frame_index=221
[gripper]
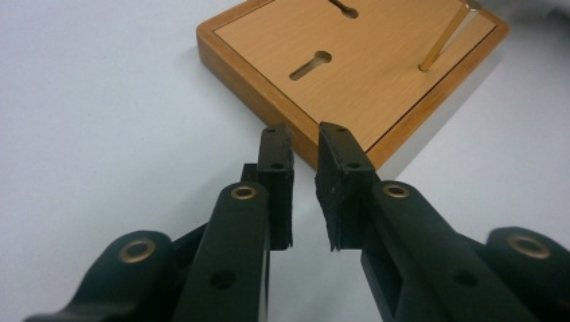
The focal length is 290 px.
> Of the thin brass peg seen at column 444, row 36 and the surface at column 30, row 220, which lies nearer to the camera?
The surface at column 30, row 220
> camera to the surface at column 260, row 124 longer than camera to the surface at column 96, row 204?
Yes
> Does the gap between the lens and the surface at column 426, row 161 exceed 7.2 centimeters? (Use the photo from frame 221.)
Yes
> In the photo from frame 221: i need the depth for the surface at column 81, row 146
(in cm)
14.1 centimeters
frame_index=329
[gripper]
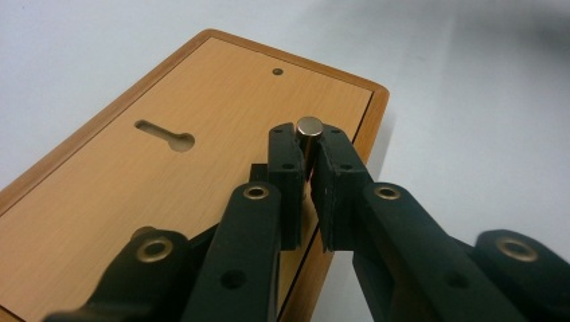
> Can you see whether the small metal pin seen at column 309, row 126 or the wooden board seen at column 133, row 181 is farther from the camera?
The wooden board
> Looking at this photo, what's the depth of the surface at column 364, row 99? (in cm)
16.0 centimeters
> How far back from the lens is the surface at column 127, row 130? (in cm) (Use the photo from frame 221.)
14.9 centimeters
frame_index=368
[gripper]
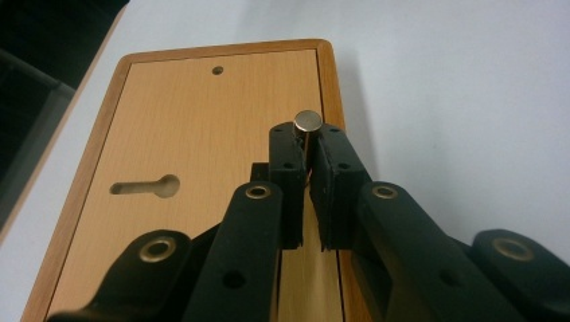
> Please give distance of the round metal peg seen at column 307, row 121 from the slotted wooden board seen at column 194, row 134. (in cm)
6.1 centimeters
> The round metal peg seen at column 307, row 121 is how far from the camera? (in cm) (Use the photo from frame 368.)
9.9 centimeters
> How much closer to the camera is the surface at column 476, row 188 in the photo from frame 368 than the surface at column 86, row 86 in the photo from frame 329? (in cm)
7.0 centimeters
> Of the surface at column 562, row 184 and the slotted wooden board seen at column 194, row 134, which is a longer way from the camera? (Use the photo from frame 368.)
The slotted wooden board seen at column 194, row 134
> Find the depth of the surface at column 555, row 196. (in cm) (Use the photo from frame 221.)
16.4 centimeters
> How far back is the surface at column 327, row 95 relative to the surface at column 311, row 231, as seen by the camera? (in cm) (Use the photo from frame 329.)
5.2 centimeters
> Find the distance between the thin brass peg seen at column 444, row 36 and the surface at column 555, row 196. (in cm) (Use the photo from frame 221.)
11.0 centimeters
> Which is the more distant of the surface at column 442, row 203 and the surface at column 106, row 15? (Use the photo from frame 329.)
The surface at column 106, row 15
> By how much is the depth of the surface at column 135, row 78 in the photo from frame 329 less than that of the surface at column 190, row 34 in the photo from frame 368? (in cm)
12.5 centimeters
